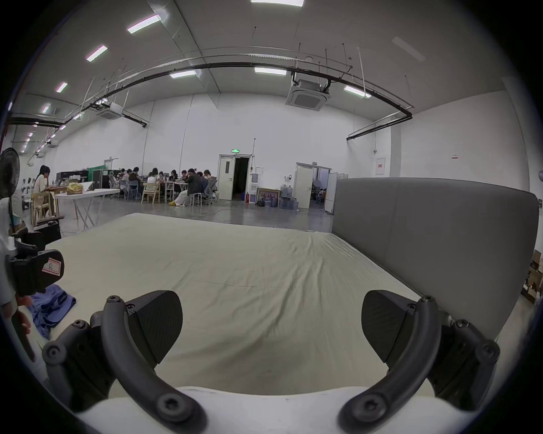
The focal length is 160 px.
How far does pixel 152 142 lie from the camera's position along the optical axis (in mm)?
6301

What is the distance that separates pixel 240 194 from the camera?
778.4 centimetres

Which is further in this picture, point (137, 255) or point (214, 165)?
point (214, 165)

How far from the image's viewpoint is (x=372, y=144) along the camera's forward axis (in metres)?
7.104

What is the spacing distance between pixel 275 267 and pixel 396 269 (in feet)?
2.030

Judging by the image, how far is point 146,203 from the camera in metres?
4.487

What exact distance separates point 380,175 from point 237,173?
7.192m

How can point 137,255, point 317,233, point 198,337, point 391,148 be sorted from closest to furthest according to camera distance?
1. point 198,337
2. point 137,255
3. point 317,233
4. point 391,148

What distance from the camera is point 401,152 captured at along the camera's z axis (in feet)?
19.127

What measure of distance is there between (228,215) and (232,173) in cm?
356.5

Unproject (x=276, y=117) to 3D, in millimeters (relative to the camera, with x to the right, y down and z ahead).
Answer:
(256, -4720, 6663)

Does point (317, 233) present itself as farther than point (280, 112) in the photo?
No

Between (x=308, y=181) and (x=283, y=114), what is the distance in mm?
3479

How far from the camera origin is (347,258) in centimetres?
86.6

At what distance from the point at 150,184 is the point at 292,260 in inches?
214.81

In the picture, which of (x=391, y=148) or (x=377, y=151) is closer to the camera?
(x=391, y=148)

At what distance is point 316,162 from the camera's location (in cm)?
721.8

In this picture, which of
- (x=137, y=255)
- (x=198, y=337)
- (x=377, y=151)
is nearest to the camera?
(x=198, y=337)

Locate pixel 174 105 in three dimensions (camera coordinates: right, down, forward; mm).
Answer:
(-5043, -5808, 6013)

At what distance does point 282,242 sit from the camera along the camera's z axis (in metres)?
1.044

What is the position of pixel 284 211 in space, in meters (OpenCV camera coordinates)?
(0.483, -0.213, 6.069)

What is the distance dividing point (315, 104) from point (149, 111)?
28.320ft

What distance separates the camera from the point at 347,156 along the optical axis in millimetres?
7235
